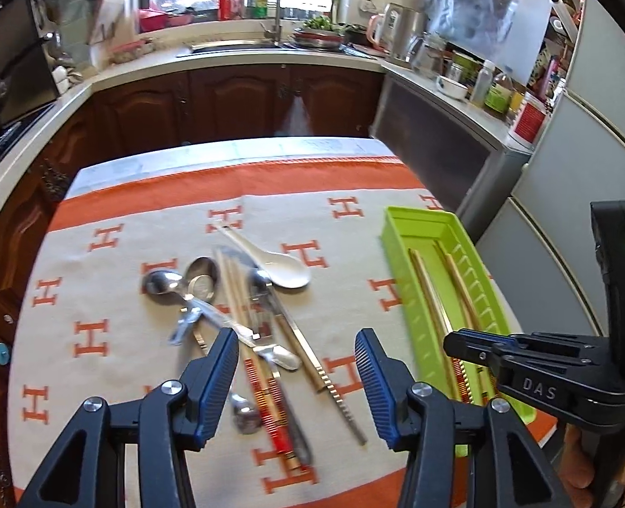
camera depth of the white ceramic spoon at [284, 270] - 31 centimetres.
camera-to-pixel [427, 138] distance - 81 centimetres.
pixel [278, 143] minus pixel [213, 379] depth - 44 centimetres.
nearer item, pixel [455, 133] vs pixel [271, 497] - Pixel [271, 497].
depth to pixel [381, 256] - 35 centimetres.
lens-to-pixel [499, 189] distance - 64 centimetres.
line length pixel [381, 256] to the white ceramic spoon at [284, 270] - 13 centimetres.
